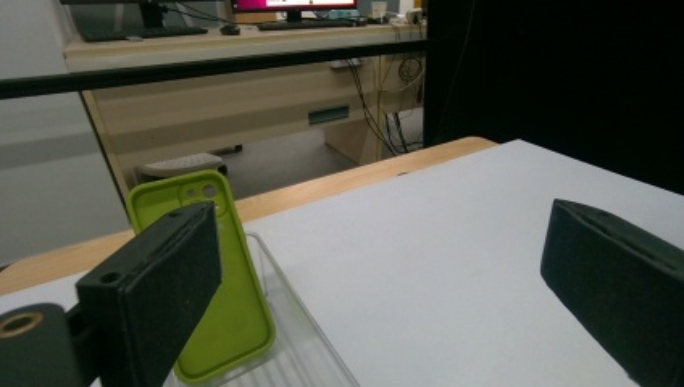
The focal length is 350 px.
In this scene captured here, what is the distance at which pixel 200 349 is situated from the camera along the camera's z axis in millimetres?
261

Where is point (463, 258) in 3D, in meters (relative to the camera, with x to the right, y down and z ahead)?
(0.130, 0.071, 0.375)

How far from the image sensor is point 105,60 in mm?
1111

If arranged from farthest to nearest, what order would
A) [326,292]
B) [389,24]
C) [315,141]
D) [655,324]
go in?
1. [315,141]
2. [389,24]
3. [326,292]
4. [655,324]

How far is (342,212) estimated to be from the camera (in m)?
0.461

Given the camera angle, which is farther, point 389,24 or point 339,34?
point 389,24

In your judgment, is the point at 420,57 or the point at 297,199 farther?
the point at 420,57

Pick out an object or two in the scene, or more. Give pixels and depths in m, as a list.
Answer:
- case (241,310): 0.278 m

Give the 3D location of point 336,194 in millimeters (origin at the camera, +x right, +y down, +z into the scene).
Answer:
(-10, 3, 542)

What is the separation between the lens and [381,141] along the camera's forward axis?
189.2 cm

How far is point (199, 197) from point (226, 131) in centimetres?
126.2

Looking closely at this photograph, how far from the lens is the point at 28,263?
0.412m

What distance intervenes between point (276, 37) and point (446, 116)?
31.29 inches

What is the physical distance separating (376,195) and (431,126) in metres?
1.246

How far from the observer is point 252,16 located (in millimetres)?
1735

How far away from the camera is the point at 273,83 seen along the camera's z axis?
1.465 meters

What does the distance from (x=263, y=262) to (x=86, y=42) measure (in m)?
1.405

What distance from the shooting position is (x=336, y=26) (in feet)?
5.298
